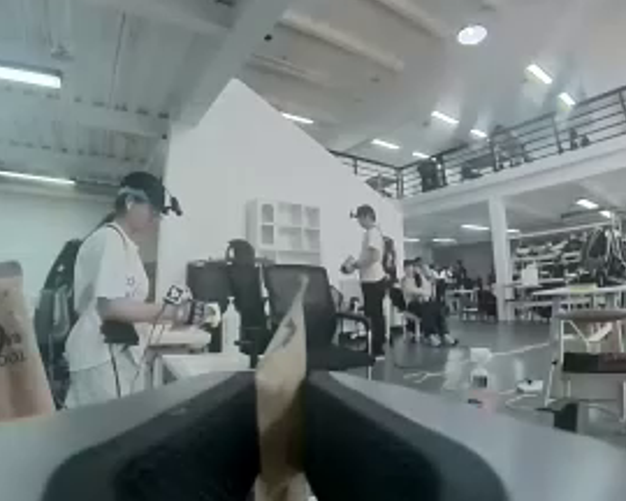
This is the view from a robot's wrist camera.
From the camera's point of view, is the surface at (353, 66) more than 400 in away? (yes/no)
no
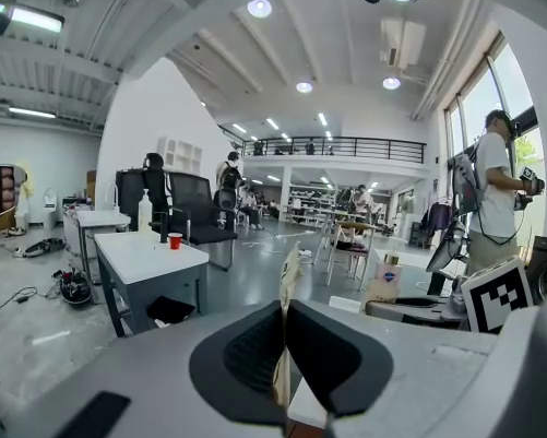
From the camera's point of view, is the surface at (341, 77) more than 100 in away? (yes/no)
yes
